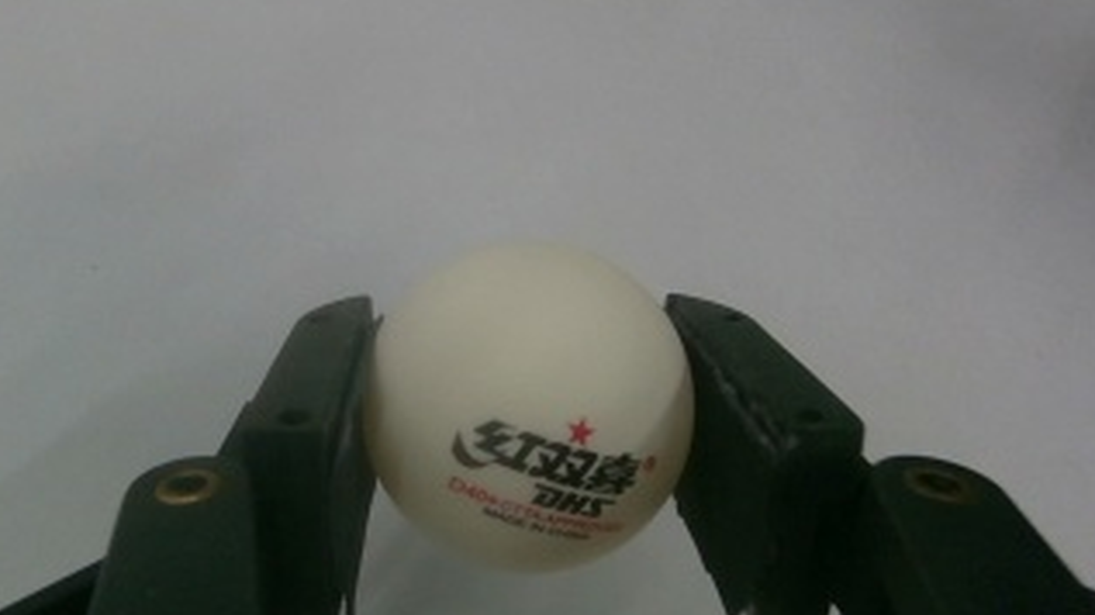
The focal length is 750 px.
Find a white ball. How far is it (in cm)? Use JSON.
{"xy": [530, 402], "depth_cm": 6.8}
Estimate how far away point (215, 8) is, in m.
0.20
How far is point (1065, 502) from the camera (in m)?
0.16
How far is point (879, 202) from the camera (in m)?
0.20
